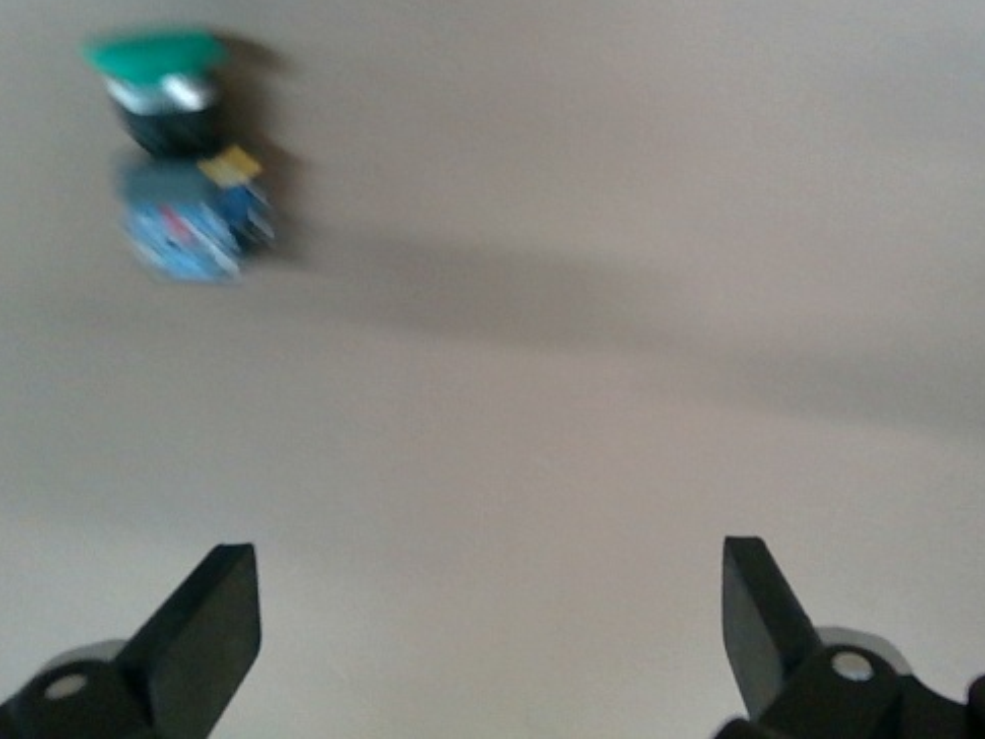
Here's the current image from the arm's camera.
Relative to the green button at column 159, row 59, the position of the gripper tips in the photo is lower.
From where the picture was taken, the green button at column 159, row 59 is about 238 millimeters away.
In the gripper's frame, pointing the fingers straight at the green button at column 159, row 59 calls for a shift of 107 millimeters to the left and 116 millimeters up.
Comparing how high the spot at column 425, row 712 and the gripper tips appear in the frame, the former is lower.
